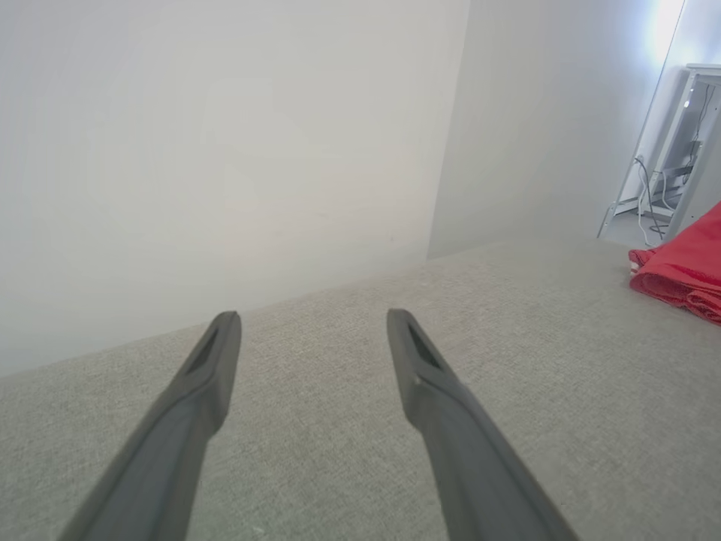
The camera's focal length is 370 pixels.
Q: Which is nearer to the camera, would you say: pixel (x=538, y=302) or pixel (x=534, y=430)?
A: pixel (x=534, y=430)
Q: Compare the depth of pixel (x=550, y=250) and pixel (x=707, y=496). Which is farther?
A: pixel (x=550, y=250)
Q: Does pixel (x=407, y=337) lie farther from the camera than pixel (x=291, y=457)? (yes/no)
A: no
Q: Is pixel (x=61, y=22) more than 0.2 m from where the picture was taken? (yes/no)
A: yes
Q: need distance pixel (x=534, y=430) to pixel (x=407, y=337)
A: 0.156 m
